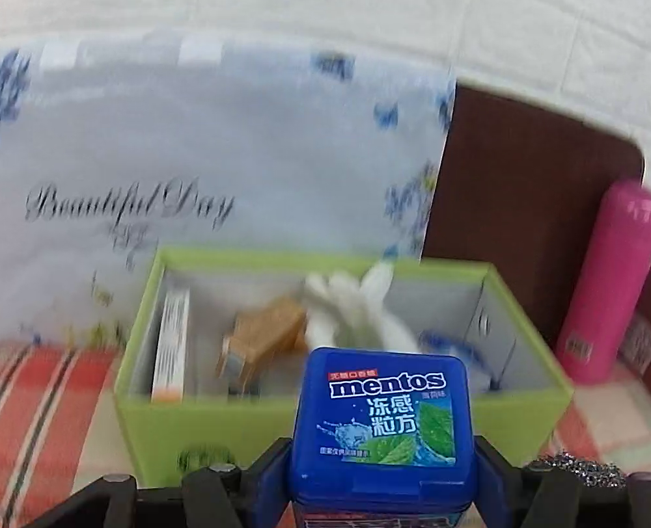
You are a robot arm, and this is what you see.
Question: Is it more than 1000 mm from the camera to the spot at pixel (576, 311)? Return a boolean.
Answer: False

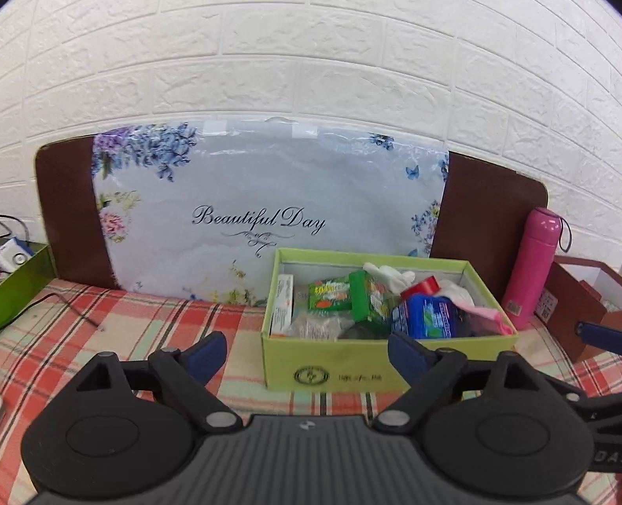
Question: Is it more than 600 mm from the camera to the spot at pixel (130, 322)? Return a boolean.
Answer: False

